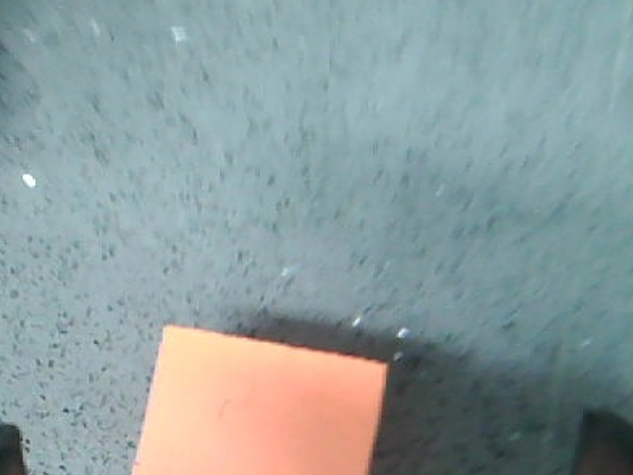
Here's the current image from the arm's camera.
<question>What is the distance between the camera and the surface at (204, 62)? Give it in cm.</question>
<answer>29 cm</answer>
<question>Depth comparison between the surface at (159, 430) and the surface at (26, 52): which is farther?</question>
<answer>the surface at (26, 52)</answer>
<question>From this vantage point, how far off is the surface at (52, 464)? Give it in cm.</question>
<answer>25 cm</answer>
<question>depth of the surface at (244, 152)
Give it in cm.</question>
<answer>28 cm</answer>
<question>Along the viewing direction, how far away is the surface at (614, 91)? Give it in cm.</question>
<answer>29 cm</answer>
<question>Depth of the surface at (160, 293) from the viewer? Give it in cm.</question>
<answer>27 cm</answer>
